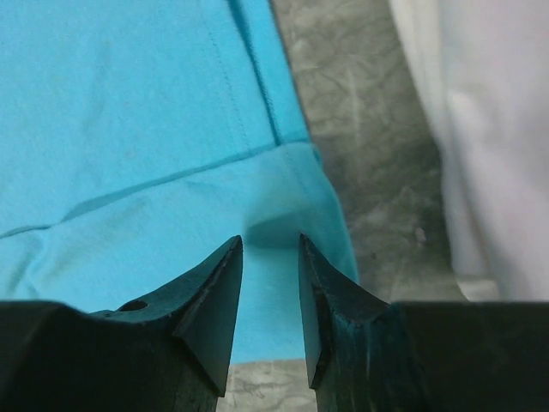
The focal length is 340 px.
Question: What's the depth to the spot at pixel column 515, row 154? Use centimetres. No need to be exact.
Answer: ~10 cm

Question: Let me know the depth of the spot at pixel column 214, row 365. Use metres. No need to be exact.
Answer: ~0.10 m

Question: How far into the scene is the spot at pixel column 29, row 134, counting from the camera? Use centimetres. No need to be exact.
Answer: ~16 cm

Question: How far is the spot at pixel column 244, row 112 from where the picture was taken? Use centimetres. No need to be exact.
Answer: ~14 cm

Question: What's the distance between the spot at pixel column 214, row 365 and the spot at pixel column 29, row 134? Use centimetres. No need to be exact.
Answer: ~15 cm

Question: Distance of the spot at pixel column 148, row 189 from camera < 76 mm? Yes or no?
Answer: No

